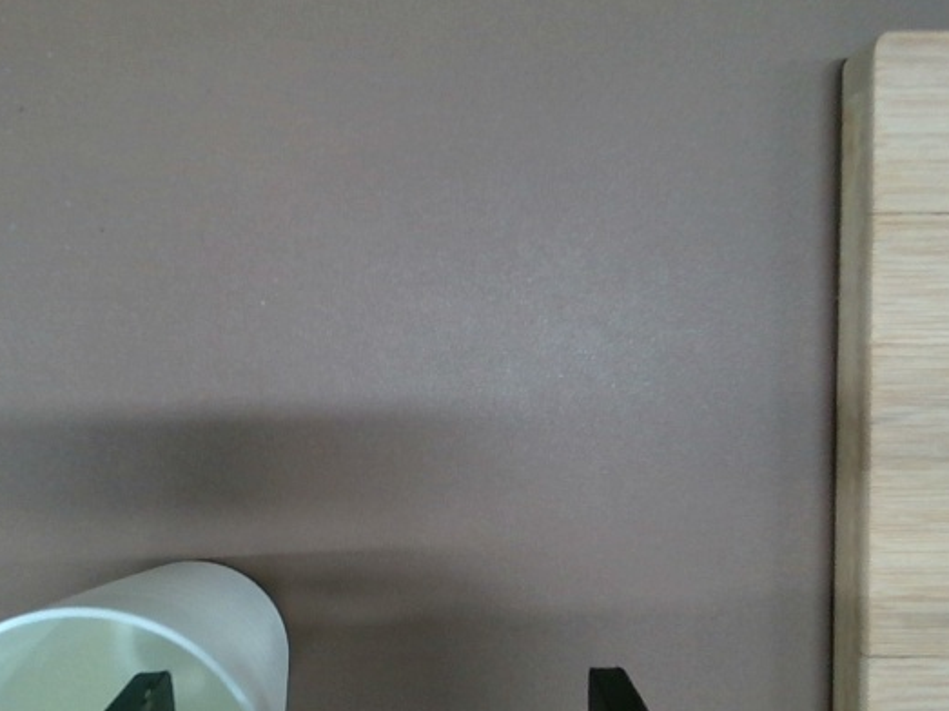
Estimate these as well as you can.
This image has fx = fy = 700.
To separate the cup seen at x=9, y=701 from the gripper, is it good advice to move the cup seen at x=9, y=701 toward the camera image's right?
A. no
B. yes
A
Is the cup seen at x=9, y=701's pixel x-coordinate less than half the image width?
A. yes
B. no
A
